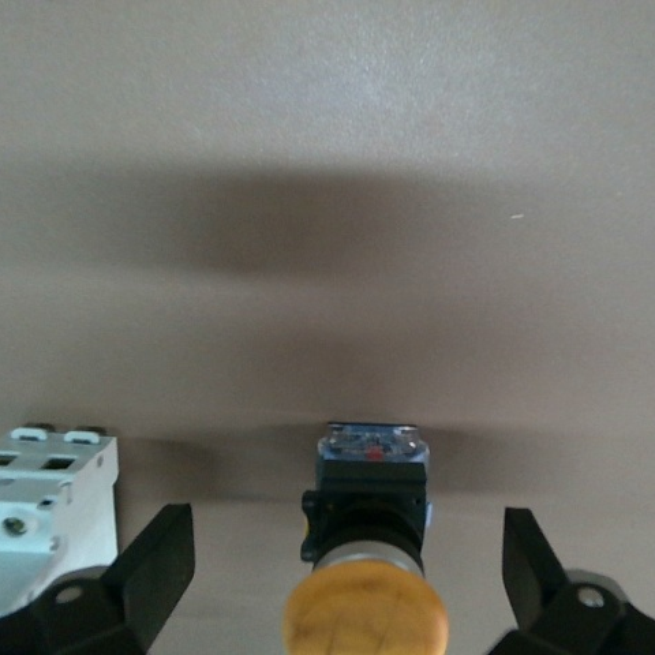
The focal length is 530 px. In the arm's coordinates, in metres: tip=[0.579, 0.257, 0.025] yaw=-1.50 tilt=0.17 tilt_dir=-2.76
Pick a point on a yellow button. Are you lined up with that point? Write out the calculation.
Yellow button: pixel (366, 602)
Where the gripper would land: (353, 470)
Gap right in the image ~ 0.003 m
Gap up in the image ~ 0.014 m (as if seen from straight overhead; perspective puts the point's pixel below the landing spot)
Image right, in the arm's axes = (cos(yaw), sin(yaw)) = (cos(-1.50), sin(-1.50)) = (0.071, -0.997)
Image up, in the arm's axes = (-sin(yaw), cos(yaw)) = (0.997, 0.071)
Move = gap right * image right + gap up * image up = 0.003 * (0.071, -0.997) + 0.014 * (0.997, 0.071) = (0.014, -0.002) m
New position = tip + move = (0.579, 0.257) + (0.014, -0.002) = (0.593, 0.255) m
Distance to move = sqrt(0.014**2 + (-0.002)**2) = 0.014 m
Lined up (within 0.02 m)? 0.014 < 0.02, so yes
